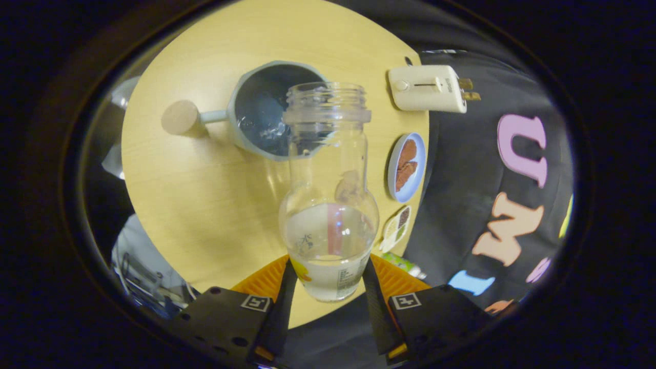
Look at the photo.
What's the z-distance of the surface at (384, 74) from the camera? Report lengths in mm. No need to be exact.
300 millimetres
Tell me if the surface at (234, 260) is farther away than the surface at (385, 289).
Yes
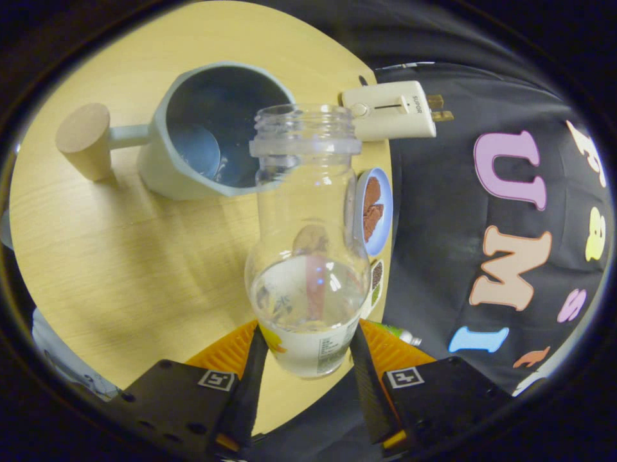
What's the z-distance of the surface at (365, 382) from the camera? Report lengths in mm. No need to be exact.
71 millimetres
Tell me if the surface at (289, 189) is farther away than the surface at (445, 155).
No
